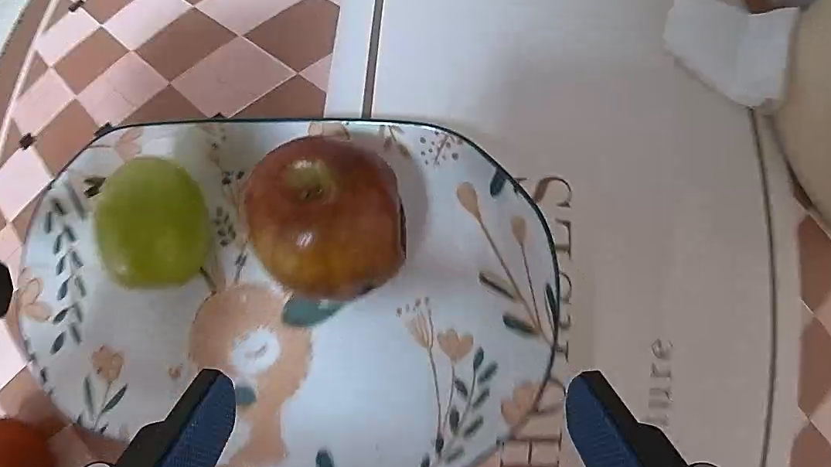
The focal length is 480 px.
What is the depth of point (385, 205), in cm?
16.9
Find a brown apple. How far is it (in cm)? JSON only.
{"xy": [322, 208], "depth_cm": 16.1}
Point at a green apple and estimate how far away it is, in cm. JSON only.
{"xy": [151, 215], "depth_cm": 17.5}
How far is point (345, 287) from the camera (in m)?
0.170
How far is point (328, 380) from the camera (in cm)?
20.4
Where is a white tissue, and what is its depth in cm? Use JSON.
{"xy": [734, 51], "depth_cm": 21.5}
